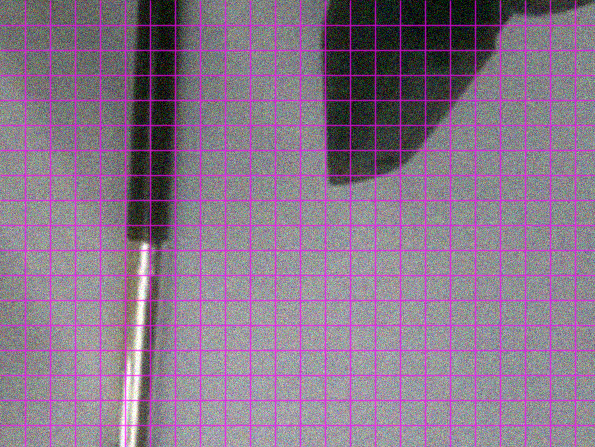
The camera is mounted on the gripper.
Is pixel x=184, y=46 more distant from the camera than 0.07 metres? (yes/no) yes
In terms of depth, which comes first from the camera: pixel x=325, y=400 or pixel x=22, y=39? Pixel x=22, y=39, by the look of it.
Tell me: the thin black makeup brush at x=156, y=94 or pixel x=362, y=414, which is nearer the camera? The thin black makeup brush at x=156, y=94 is closer.
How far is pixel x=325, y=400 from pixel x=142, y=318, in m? I'd say 0.039 metres.
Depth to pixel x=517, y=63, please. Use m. Somewhere near 0.140 metres.
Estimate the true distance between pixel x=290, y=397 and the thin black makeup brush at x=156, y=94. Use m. Looks like 0.064 metres.
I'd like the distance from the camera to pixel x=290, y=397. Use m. Around 0.149 metres.
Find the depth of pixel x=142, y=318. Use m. Approximately 0.141 metres.
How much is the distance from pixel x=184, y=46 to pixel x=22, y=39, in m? The distance is about 0.030 metres.
